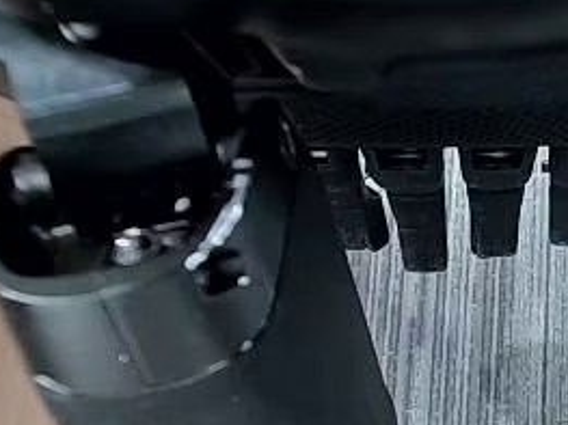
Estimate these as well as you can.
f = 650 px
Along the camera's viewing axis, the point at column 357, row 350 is 7.1cm out.
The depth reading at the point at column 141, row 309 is 5.2cm.
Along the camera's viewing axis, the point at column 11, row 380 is 53.6cm out.
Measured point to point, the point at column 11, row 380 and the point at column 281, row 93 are 53.1cm apart.
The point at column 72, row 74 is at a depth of 5.6cm.
